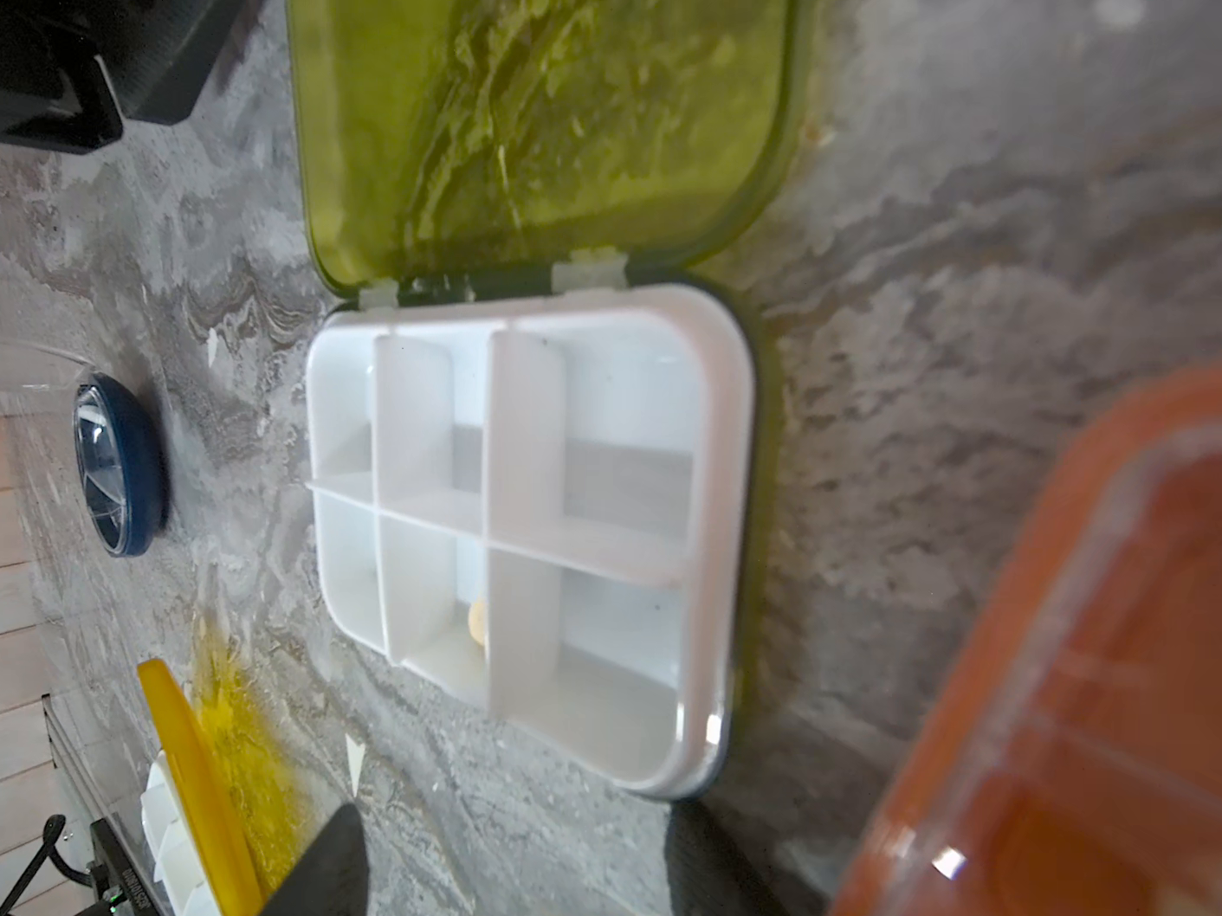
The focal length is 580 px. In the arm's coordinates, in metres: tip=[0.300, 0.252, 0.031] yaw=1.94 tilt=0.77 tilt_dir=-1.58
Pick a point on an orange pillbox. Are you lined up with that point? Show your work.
Orange pillbox: pixel (1129, 714)
Spot straight below the gripper: (597, 778)
Offset right in the picture ≈ 0.063 m
Offset up in the picture ≈ 0.041 m
Picture right, in the arm's axes = (cos(yaw), sin(yaw)) = (cos(1.94), sin(1.94)) = (-0.361, 0.933)
Picture up, in the arm's axes = (-sin(yaw), cos(yaw)) = (-0.933, -0.361)
Move = offset right · picture right + offset up · picture up = 0.063 · (-0.361, 0.933) + 0.041 · (-0.933, -0.361) = (-0.061, 0.044) m
New position = tip + move = (0.300, 0.252) + (-0.061, 0.044) = (0.239, 0.296) m
Distance to move = √((-0.061)² + 0.044²) = 0.075 m
Lined up (within 0.02 m)? 0.075 ≥ 0.02, so no
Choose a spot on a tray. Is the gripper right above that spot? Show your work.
Tray: pixel (527, 551)
Spot straight below the gripper: (597, 778)
Offset right in the picture ≈ -0.005 m
Offset up in the picture ≈ 0.043 m
Picture right, in the arm's axes = (cos(yaw), sin(yaw)) = (cos(1.94), sin(1.94)) = (-0.361, 0.933)
Picture up, in the arm's axes = (-sin(yaw), cos(yaw)) = (-0.933, -0.361)
Move = offset right · picture right + offset up · picture up = -0.005 · (-0.361, 0.933) + 0.043 · (-0.933, -0.361) = (-0.038, -0.020) m
New position = tip + move = (0.300, 0.252) + (-0.038, -0.020) = (0.262, 0.232) m
Distance to move = √((-0.038)² + (-0.020)²) = 0.043 m
Lined up (within 0.02 m)? 0.043 ≥ 0.02, so no
